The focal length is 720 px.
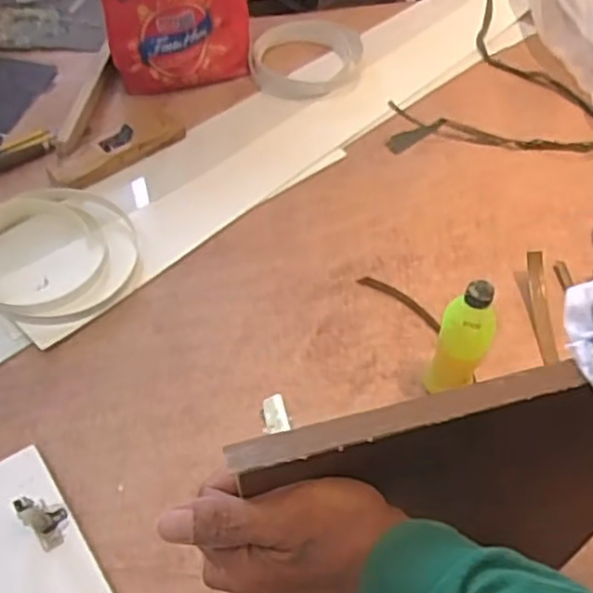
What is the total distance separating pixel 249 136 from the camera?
1.281 m

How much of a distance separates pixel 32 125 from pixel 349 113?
567 millimetres

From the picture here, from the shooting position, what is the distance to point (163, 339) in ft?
3.316

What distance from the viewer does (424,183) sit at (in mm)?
1203

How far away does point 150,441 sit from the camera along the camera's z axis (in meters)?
0.920

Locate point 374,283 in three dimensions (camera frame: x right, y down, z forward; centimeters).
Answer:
(11.3, -1.9, 105.3)

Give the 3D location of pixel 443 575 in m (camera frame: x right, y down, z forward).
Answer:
(0.067, 0.128, 0.324)

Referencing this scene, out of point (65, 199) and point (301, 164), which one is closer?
point (65, 199)

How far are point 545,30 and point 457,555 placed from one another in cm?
138.4

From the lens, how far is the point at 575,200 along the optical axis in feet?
3.850

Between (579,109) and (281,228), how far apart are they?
2.060 ft

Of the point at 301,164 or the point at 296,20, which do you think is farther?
the point at 296,20

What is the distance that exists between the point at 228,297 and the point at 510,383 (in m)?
0.702

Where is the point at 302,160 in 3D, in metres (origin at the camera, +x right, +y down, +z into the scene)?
(0.011, -0.237, 1.266)

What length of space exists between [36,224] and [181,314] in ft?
0.918

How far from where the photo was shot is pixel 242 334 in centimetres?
101.0

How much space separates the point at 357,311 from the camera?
1.032 meters

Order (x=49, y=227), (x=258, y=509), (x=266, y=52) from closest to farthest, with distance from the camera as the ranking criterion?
(x=258, y=509), (x=49, y=227), (x=266, y=52)

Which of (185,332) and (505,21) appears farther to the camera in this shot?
(505,21)

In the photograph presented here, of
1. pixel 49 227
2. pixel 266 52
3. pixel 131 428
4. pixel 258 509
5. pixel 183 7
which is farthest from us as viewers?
pixel 266 52

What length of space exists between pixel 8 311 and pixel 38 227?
174 millimetres

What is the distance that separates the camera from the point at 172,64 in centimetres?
129.6

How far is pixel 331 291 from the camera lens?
1.071 meters
